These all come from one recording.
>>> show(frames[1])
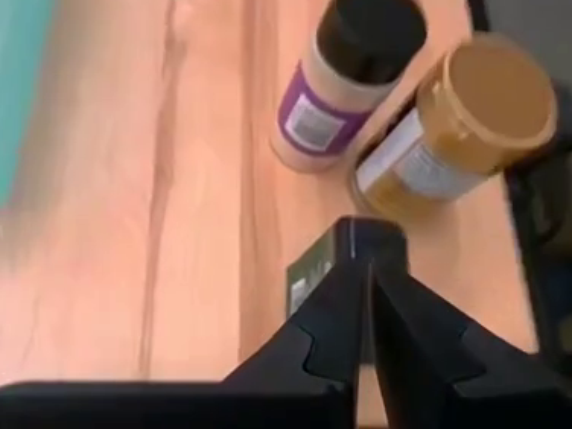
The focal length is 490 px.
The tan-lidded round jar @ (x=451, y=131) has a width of 5.6 cm.
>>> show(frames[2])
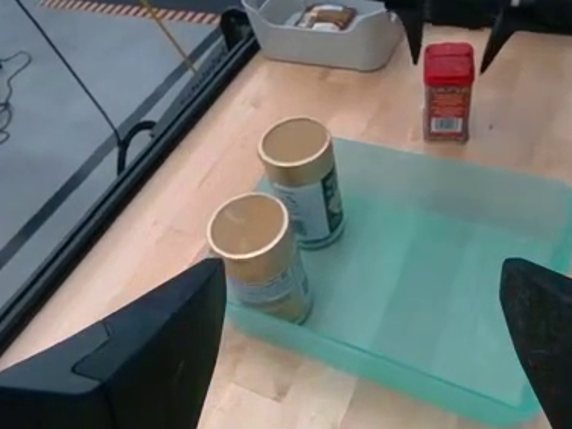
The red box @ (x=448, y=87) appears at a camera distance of 47.1 cm.
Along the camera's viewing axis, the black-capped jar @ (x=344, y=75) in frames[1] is 21.5 cm out.
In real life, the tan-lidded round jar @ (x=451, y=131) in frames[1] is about 10.8 cm long.
